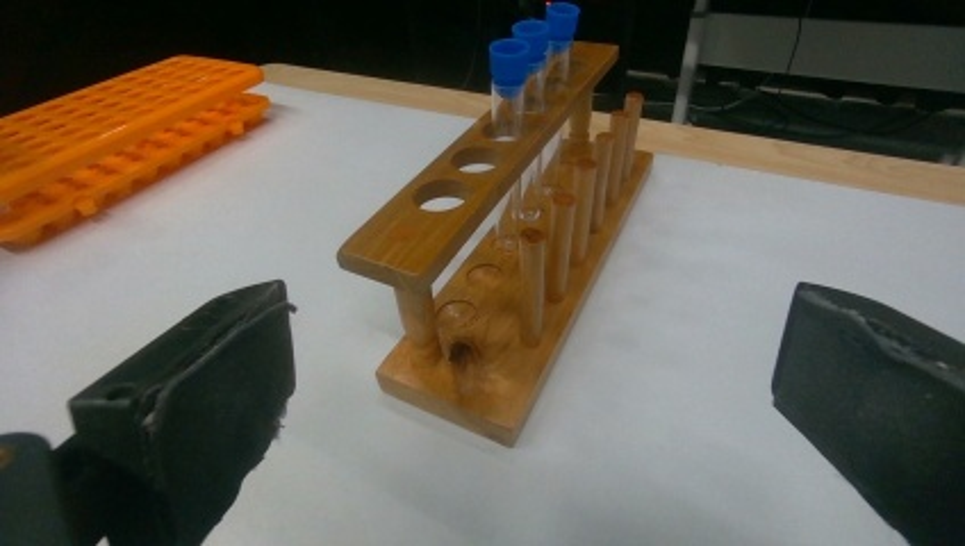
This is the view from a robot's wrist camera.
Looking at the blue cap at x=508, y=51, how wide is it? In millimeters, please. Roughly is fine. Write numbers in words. fifteen millimetres
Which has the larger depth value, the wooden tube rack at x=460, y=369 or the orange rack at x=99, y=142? the orange rack
